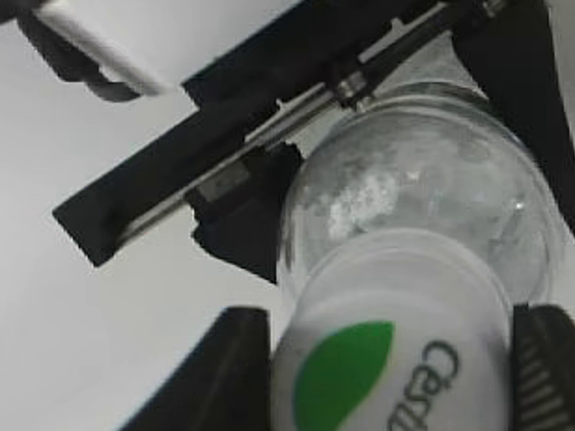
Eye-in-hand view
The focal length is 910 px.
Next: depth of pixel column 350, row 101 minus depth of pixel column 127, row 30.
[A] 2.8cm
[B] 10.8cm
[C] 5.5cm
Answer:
C
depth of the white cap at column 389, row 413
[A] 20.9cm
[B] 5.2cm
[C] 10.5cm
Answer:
C
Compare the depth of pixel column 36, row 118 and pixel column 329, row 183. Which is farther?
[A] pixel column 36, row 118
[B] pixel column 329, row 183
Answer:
A
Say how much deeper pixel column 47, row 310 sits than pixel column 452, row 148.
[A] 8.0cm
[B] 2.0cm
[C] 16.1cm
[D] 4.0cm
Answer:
C
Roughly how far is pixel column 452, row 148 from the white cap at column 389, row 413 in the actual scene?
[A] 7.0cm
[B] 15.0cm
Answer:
A
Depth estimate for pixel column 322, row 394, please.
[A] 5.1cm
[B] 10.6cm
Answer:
B
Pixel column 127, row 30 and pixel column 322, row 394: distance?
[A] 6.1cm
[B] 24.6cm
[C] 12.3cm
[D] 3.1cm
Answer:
A
